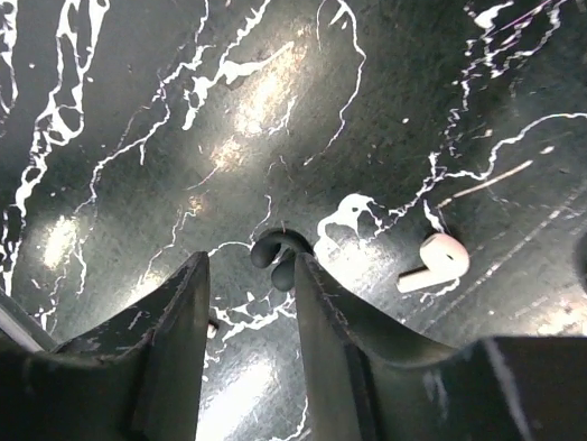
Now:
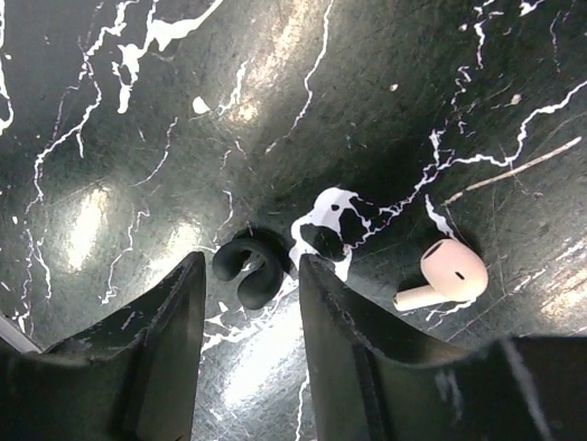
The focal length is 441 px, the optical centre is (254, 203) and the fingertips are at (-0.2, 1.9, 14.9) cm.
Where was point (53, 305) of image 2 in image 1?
[82, 301]
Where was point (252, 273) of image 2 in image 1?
[282, 263]
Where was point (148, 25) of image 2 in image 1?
[220, 64]
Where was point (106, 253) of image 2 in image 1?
[148, 249]
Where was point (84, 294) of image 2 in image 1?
[117, 289]
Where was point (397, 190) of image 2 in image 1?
[403, 196]
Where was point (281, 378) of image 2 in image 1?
[295, 361]
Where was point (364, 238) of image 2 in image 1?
[376, 234]
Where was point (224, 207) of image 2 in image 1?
[264, 208]
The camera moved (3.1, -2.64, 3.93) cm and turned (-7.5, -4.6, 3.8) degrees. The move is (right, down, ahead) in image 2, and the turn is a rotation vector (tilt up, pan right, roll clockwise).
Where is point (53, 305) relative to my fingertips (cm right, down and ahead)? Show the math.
Match in image 1: (82, 301)
Lens distortion: small
Corrected for the turn = (82, 301) rotated by (7.5, 4.6, -3.8) degrees = (129, 249)
Shift in x = 129 − 53 = 76 px
Pixels from centre = 129 − 254 = -125 px
Depth = (focal length × move right − pixels from centre × move ahead) ÷ shift = (441 × 3.1 − (-125) × 3.93) ÷ 76 = (1367.1 − (-491.25)) ÷ 76 = 1858.35 ÷ 76 = 24.5 cm
Right of the camera = (x − centre x) × depth ÷ focal length = (53 − 254) × 24.5 ÷ 441 = -11.2 cm
Down from the camera = (y − centre y) × depth ÷ focal length = (305 − 203) × 24.5 ÷ 441 = 5.7 cm
From the fingertips = (right, down, depth) − fingertips = (-11.2, 5.7, 24.5) − (-0.2, 1.9, 14.9) = (-11.0, 3.8, 9.6) cm
Between the fingers? no
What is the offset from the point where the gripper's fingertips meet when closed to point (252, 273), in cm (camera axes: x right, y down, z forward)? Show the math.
Match in image 1: (282, 263)
Lens distortion: small
Corrected for the turn = (282, 263) rotated by (7.5, 4.6, -3.8) degrees = (319, 202)
Shift in y = 202 − 273 = -71 px
Pixels from centre = 202 − 203 = -1 px
Depth = (focal length × move down − pixels from centre × move ahead) ÷ shift = (441 × (-2.64) − (-1) × 3.93) ÷ (-71) = (-1164.24 − (-3.93)) ÷ (-71) = -1160.31 ÷ (-71) = 16.3 cm
Right of the camera = (x − centre x) × depth ÷ focal length = (252 − 254) × 16.3 ÷ 441 = -0.1 cm
Down from the camera = (y − centre y) × depth ÷ focal length = (273 − 203) × 16.3 ÷ 441 = 2.6 cm
From the fingertips = (right, down, depth) − fingertips = (-0.1, 2.6, 16.3) − (-0.2, 1.9, 14.9) = (0.1, 0.7, 1.4) cm
Between the fingers? maybe
